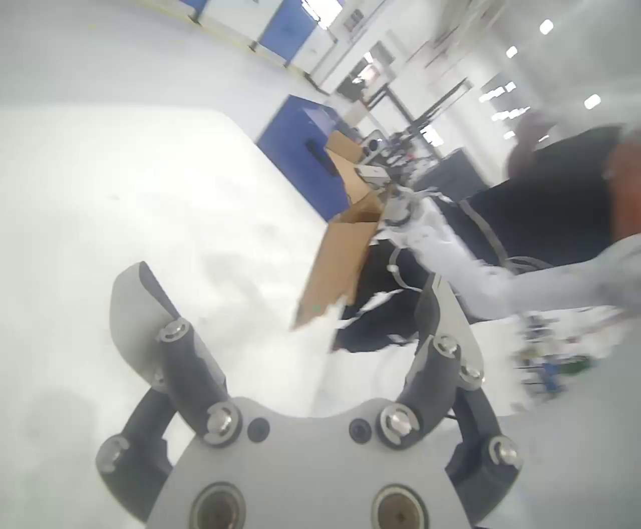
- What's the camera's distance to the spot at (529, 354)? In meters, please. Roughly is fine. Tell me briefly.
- 4.5 metres, roughly.
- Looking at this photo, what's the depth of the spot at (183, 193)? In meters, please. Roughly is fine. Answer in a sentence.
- It's roughly 0.4 metres from the lens.
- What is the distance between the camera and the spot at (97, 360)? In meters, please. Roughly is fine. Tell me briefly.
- 0.2 metres from the camera.
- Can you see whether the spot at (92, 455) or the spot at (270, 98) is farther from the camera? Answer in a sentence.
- The spot at (270, 98) is the farther one.
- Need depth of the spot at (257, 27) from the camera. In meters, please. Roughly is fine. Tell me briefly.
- Depth: 3.6 metres.
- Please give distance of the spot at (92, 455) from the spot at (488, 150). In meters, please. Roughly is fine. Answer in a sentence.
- They're about 6.9 metres apart.
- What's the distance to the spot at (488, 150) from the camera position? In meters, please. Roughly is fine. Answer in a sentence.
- It's roughly 5.0 metres from the lens.
